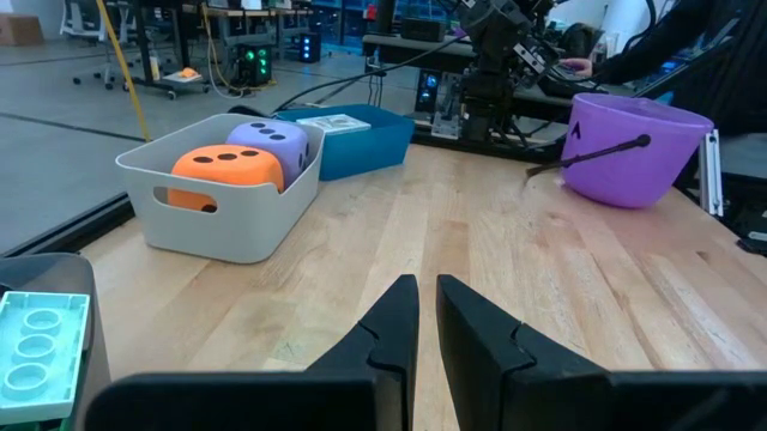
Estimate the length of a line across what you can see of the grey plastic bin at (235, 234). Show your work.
Physical size ≈ 18.4 cm
Opposite edges: (122, 170), (311, 200)
Size in pixels = √((311 - 122)² + (200 - 170)²) = 191 px
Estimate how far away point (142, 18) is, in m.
3.801
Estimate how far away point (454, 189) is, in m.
0.560
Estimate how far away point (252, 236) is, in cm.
33.6
